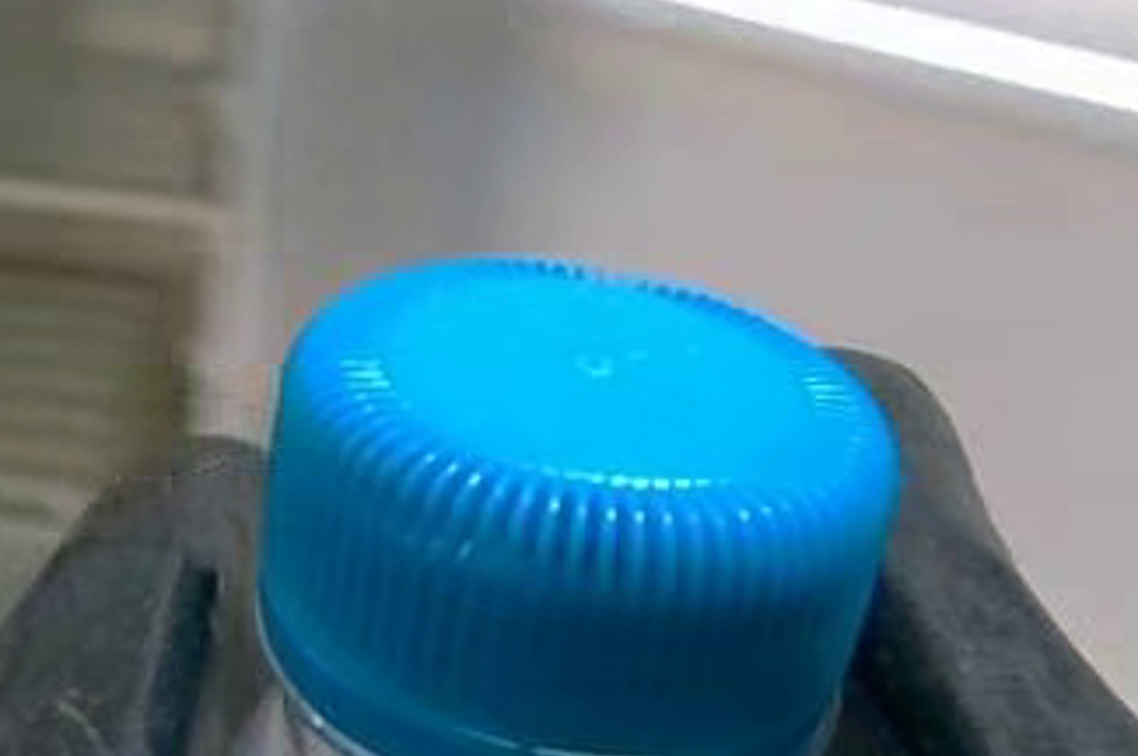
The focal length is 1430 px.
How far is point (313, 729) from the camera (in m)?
0.07
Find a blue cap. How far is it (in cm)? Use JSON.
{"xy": [579, 505], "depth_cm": 6.0}
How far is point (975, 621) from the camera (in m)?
0.07
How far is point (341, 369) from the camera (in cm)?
6.9
